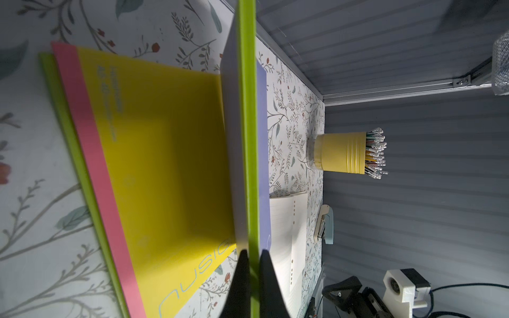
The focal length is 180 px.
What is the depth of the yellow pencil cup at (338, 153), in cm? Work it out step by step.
Physical span: about 10.5 cm
Edges: (338, 171), (340, 133)
Span in the image = sqrt((340 - 338)^2 + (171 - 133)^2) = 38 px
Distance from the camera = focal length * physical span / span in the image = 180 * 10.5 / 38 = 49.7 cm
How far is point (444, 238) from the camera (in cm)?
64.1
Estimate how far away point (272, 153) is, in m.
0.36
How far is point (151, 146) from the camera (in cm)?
14.5
